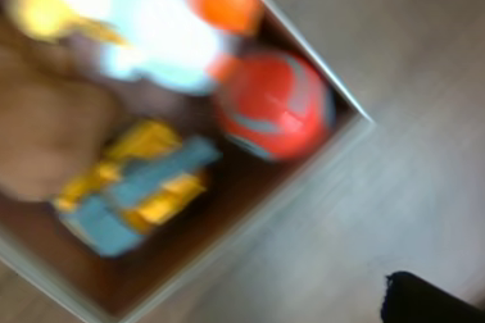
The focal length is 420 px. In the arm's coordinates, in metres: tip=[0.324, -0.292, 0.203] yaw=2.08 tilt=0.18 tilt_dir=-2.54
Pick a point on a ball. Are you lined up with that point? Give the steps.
Ball: pixel (275, 98)
Spot straight below the gripper: (189, 107)
Error right in the image ≈ 0.043 m
Error up in the image ≈ 0.022 m
Image right, in the arm's axes = (cos(yaw), sin(yaw)) = (cos(2.08), sin(2.08)) = (-0.487, 0.873)
Image up, in the arm's axes = (-sin(yaw), cos(yaw)) = (-0.873, -0.487)
Move = error right * image right + error up * image up = 0.043 * (-0.487, 0.873) + 0.022 * (-0.873, -0.487) = (-0.040, 0.027) m
New position = tip + move = (0.324, -0.292) + (-0.040, 0.027) = (0.284, -0.265) m
Length of the move = sqrt((-0.040)^2 + 0.027^2) = 0.048 m
Lined up (within 0.02 m)? 0.048 >= 0.02, so no
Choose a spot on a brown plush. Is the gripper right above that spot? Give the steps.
Brown plush: pixel (23, 122)
Spot straight below the gripper: (189, 107)
Error right in the image ≈ -0.087 m
Error up in the image ≈ 0.007 m (measured in the arm's xy plane; from this camera angle, the point appears below the landing spot)
Image right, in the arm's axes = (cos(yaw), sin(yaw)) = (cos(2.08), sin(2.08)) = (-0.487, 0.873)
Image up, in the arm's axes = (-sin(yaw), cos(yaw)) = (-0.873, -0.487)
Move = error right * image right + error up * image up = -0.087 * (-0.487, 0.873) + 0.007 * (-0.873, -0.487) = (0.036, -0.079) m
New position = tip + move = (0.324, -0.292) + (0.036, -0.079) = (0.360, -0.371) m
Length of the move = sqrt(0.036^2 + (-0.079)^2) = 0.087 m
Lined up (within 0.02 m)? 0.087 >= 0.02, so no
